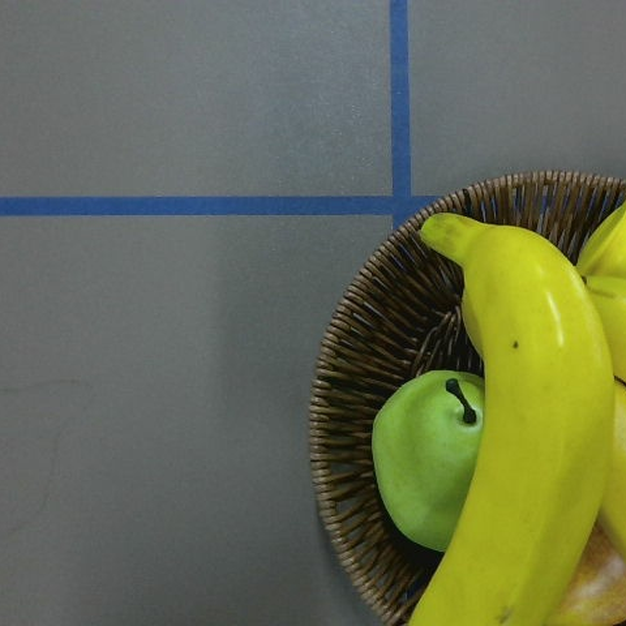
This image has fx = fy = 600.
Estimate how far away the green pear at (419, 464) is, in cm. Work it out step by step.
Real size ≈ 6.8 cm
Edges: (403, 534), (441, 370)
Apparent size = √((441 − 403)² + (534 − 370)²) = 168 px
Distance from the camera = focal length × real size ÷ apparent size = 600 × 6.8 ÷ 168 = 24.3 cm
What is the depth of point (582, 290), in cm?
20.1
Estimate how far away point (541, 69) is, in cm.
33.8
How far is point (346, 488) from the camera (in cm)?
25.7
